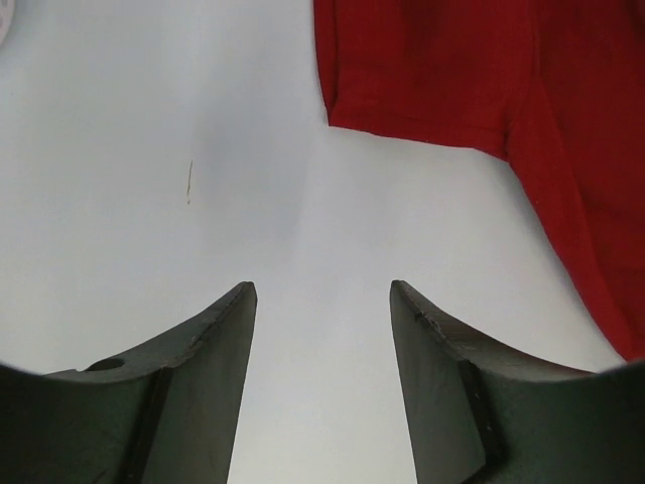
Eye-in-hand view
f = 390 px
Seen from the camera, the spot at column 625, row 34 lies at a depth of 204 mm.
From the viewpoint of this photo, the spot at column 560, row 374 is 63 mm away.
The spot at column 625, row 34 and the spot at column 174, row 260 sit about 279 mm from each other.
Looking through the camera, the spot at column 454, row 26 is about 200 mm away.
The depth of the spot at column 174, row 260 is 242 mm.
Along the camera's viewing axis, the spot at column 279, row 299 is 249 mm out.
